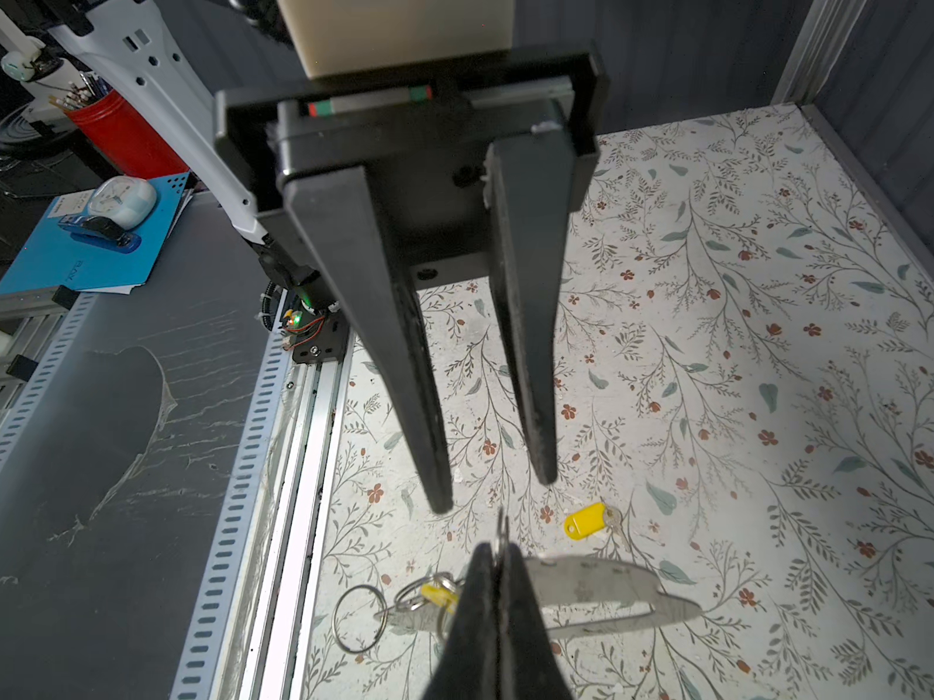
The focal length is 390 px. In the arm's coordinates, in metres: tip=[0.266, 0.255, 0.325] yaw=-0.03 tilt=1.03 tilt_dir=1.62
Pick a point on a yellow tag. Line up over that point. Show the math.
Yellow tag: at (588, 520)
Where the gripper would land: (536, 593)
Gap right in the image ≈ 0.054 m
Gap up in the image ≈ 0.057 m
Image right, in the arm's axes = (cos(yaw), sin(yaw)) = (cos(-0.03), sin(-0.03)) = (1.000, -0.030)
Image up, in the arm's axes = (-sin(yaw), cos(yaw)) = (0.030, 1.000)
Move = gap right × image right + gap up × image up = 0.054 × (1.000, -0.030) + 0.057 × (0.030, 1.000) = (0.056, 0.055) m
Target = tip + move = (0.266, 0.255) + (0.056, 0.055) = (0.322, 0.310) m
Length of the move = √(0.056² + 0.055²) = 0.078 m
Lined up to begin with (within 0.02 m)? 0.078 ≥ 0.02, so no
